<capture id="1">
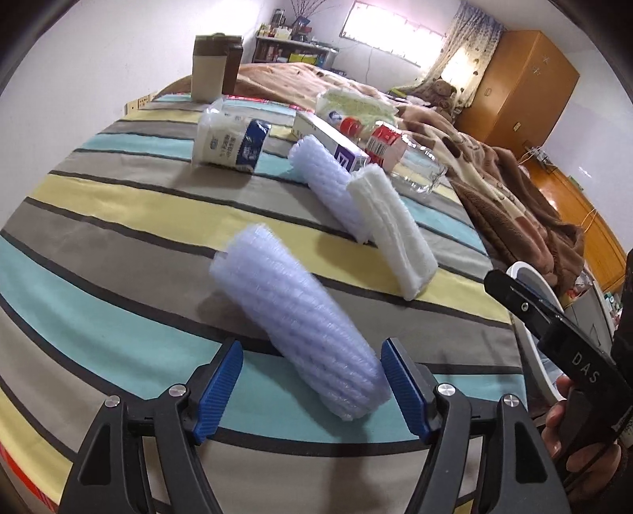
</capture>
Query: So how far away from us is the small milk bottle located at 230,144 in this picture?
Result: 17.2 centimetres.
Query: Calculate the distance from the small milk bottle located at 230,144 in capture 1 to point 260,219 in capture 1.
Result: 7.2 centimetres.
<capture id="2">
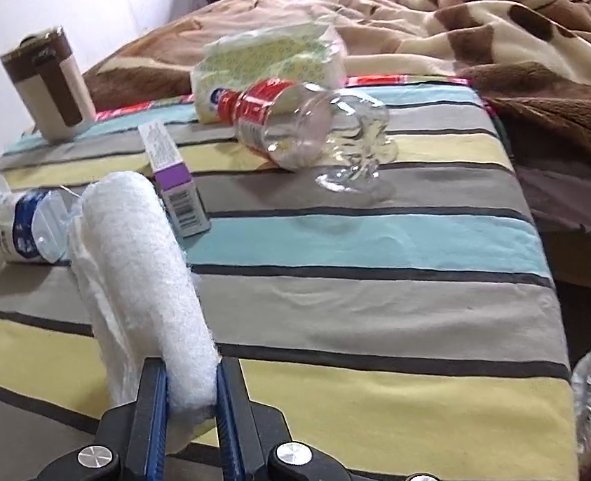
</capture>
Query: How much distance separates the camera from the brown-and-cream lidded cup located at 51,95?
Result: 39.2 centimetres.
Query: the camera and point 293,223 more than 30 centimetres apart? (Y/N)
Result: N.
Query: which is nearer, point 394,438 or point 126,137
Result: Point 394,438.
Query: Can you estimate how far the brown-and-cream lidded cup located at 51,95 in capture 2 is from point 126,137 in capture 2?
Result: 10.1 centimetres.
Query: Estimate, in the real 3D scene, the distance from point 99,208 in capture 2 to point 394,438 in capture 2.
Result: 13.7 centimetres.
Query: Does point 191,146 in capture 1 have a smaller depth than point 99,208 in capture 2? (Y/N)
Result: N.
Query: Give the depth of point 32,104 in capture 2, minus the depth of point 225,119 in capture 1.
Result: 24.7 centimetres.
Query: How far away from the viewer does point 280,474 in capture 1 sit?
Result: 8.6 centimetres.
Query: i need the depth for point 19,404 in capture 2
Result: 17.3 centimetres.
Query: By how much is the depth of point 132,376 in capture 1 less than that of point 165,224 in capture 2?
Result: 5.5 centimetres.
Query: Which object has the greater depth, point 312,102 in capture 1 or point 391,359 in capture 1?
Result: Point 312,102 in capture 1.
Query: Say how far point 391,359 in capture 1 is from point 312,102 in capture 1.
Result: 67.6 centimetres.
